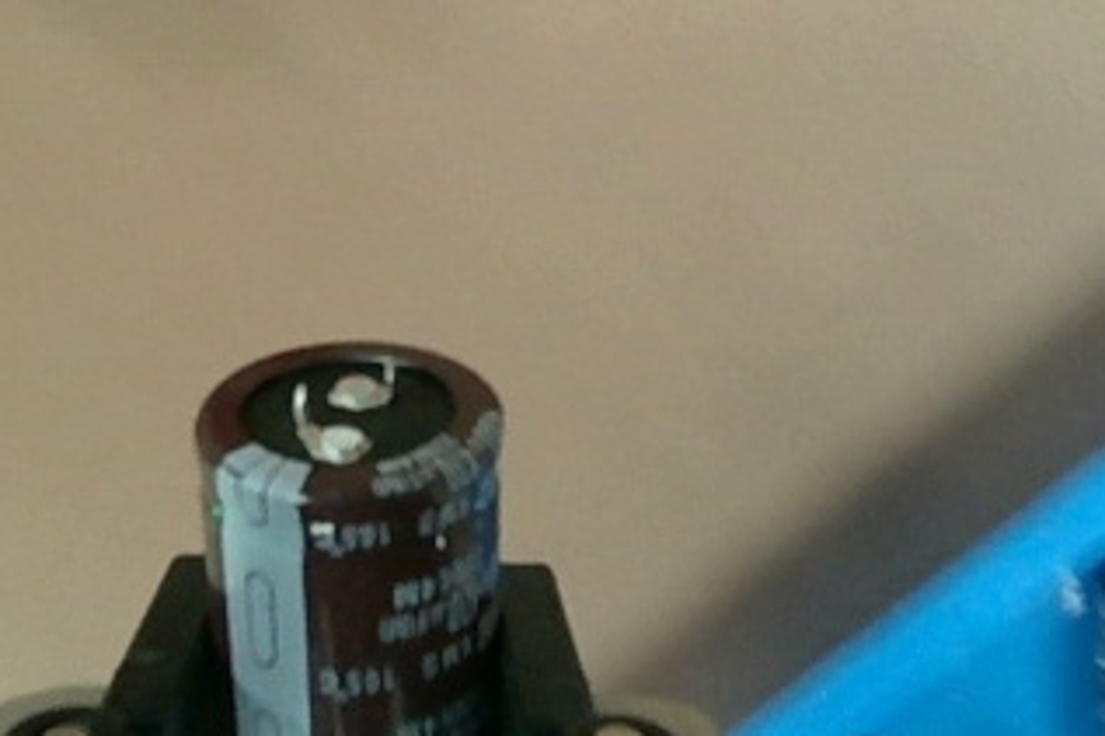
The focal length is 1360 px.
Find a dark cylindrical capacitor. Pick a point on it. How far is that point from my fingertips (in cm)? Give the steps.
Where the fingertips would meet: pixel (362, 682), depth ≈ 16.4 cm
Dark cylindrical capacitor: pixel (346, 455), depth ≈ 12.8 cm
Forward = object depth − fingertip depth = 12.8 − 16.4 = -3.6 cm
Right of the fingertips ≈ 0.1 cm
Down from the fingertips ≈ -3.5 cm
Total distance = √(forward² + right² + down²) = √((-3.6)² + 0.1² + (-3.5)²) = 5.0 cm
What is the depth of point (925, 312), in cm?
29.4
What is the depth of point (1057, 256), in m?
0.284
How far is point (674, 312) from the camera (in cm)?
30.6
